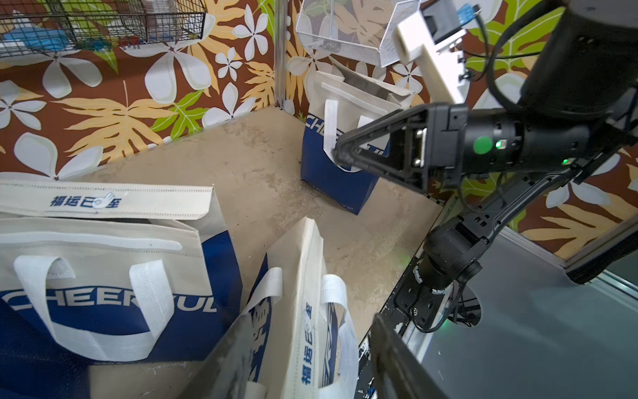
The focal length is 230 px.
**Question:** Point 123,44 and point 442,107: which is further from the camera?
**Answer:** point 123,44

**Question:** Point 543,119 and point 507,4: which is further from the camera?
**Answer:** point 507,4

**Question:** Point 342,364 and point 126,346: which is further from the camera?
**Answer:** point 126,346

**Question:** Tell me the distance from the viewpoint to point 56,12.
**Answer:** 421 millimeters

